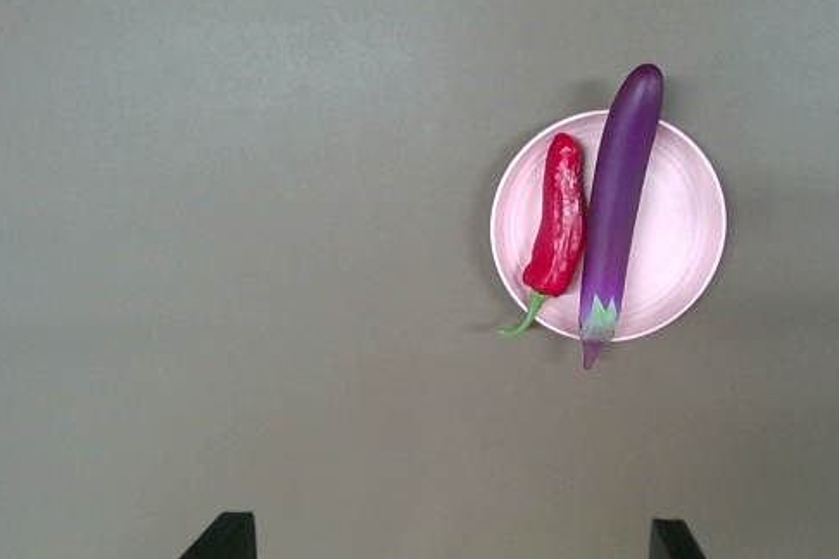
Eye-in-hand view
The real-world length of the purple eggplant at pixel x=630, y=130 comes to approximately 9.8 inches.
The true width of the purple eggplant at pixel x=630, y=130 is 1.4 inches.
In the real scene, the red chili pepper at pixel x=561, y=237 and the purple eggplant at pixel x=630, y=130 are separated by 4.0 inches, point to point.
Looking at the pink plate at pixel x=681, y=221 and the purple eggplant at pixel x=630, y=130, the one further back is the pink plate.
